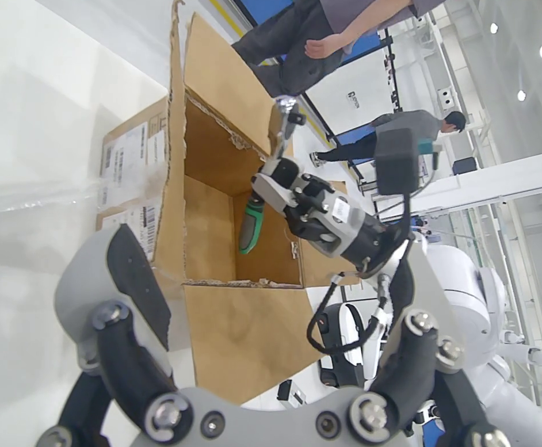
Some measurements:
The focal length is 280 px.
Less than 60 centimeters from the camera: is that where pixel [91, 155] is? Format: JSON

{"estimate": true}

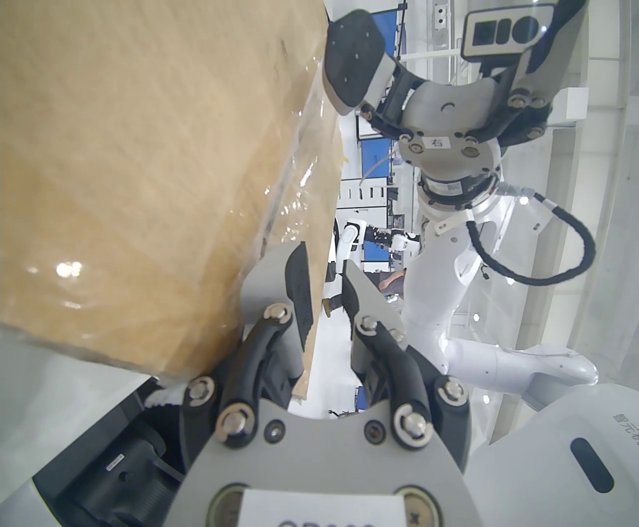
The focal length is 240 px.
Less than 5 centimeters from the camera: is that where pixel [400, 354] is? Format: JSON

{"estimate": false}

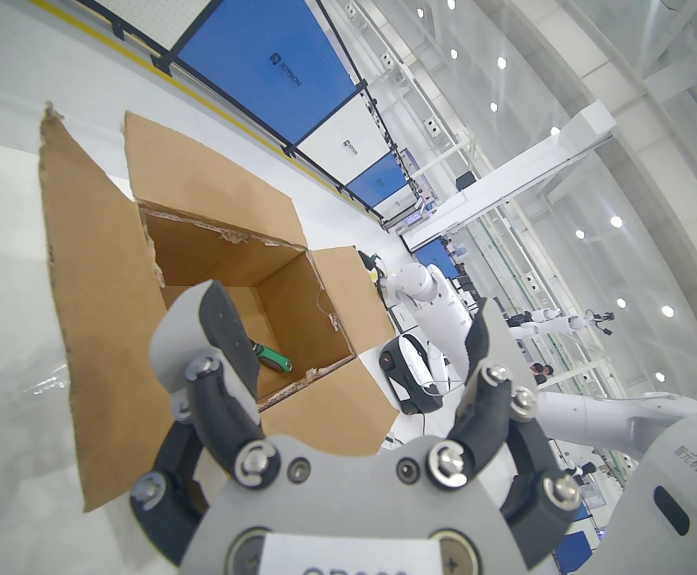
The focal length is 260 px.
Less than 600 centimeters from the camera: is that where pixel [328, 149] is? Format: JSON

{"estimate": true}

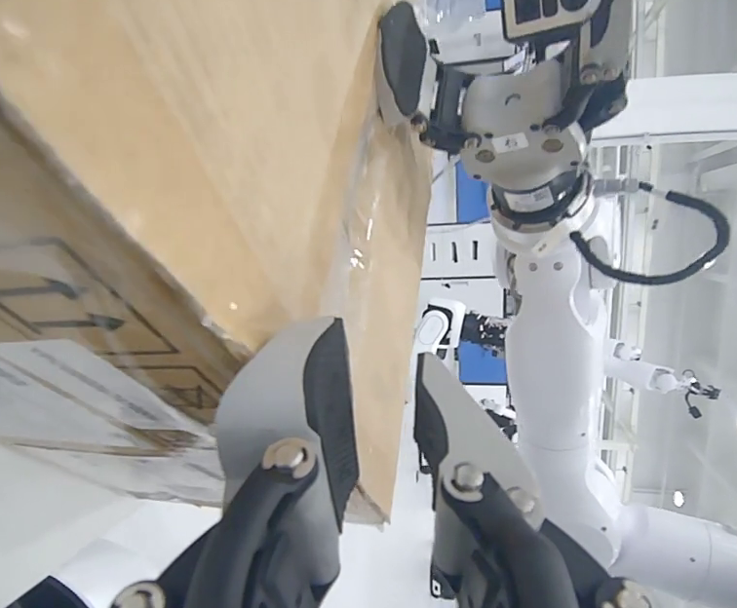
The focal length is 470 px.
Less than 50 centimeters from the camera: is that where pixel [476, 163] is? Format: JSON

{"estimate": true}

